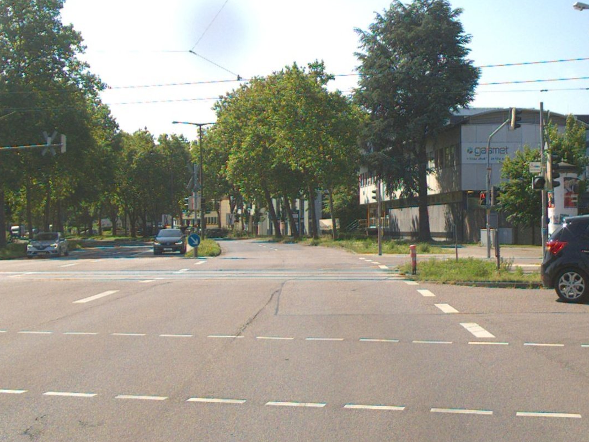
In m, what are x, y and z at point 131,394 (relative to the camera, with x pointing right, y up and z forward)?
(-1.43, -1.46, 8.04)

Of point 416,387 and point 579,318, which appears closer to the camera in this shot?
point 416,387

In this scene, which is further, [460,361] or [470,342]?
[470,342]

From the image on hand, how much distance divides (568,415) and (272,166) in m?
72.4

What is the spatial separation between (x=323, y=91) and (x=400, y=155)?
7211 mm

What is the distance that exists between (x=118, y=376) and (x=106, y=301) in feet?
30.1

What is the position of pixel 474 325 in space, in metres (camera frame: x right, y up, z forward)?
(2.62, -1.45, 12.79)

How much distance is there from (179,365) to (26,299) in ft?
32.7

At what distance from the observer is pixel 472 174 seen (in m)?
65.8

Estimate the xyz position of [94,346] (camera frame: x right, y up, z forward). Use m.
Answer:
(-2.46, -1.48, 11.30)

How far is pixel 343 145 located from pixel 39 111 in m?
20.7

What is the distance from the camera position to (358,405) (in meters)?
7.48

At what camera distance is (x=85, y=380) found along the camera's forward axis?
888 centimetres

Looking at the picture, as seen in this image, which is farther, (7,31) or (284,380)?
(7,31)

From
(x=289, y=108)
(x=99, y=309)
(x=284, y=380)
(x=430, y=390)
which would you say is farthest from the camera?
(x=289, y=108)

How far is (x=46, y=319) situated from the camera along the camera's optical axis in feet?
47.9

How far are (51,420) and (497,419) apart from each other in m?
3.46

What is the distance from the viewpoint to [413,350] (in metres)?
10.3

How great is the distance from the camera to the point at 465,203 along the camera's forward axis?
6739 cm

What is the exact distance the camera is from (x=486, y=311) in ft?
48.1

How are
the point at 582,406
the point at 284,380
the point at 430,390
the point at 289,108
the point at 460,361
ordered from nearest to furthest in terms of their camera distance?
1. the point at 582,406
2. the point at 430,390
3. the point at 284,380
4. the point at 460,361
5. the point at 289,108

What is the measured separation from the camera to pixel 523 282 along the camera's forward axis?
63.0 feet

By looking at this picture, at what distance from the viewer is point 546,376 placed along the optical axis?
8624 mm
